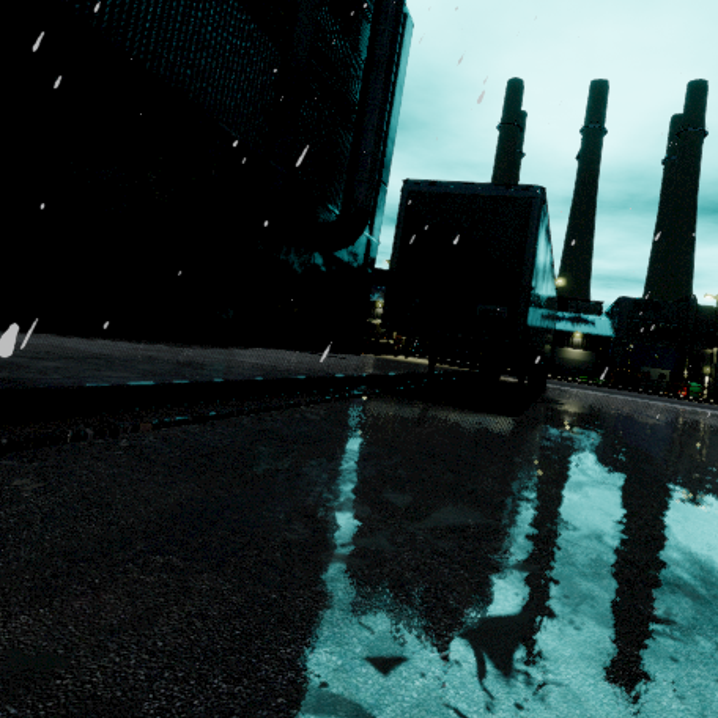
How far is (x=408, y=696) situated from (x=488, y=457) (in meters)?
3.50

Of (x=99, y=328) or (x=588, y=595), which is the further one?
(x=99, y=328)

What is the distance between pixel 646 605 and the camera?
206cm

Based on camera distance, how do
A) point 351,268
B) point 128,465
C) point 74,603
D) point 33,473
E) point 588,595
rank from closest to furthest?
point 74,603, point 588,595, point 33,473, point 128,465, point 351,268

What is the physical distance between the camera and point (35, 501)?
8.03 ft

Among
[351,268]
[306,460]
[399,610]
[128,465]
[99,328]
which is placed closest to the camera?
[399,610]

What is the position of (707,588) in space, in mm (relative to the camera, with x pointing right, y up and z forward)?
(1649, -1077, 2302)

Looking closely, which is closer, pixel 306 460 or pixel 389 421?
pixel 306 460

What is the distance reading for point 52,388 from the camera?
147 inches

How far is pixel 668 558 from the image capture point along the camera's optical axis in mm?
2634

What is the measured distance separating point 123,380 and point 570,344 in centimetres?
6501

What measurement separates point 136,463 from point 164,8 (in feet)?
32.9

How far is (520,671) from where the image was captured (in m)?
1.55

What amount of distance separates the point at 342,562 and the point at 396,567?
22cm

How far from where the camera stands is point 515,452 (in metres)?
5.16

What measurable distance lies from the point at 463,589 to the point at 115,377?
358 centimetres

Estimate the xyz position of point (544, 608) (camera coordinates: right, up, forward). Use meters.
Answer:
(0.72, -0.95, 1.95)

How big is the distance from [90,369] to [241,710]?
14.3 feet

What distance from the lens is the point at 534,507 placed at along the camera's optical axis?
3.27m

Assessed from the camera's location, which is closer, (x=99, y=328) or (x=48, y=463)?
(x=48, y=463)

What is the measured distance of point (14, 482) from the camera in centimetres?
265

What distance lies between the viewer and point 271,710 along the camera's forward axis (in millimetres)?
1321

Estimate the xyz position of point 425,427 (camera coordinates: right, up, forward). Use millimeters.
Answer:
(825, -799, 6029)
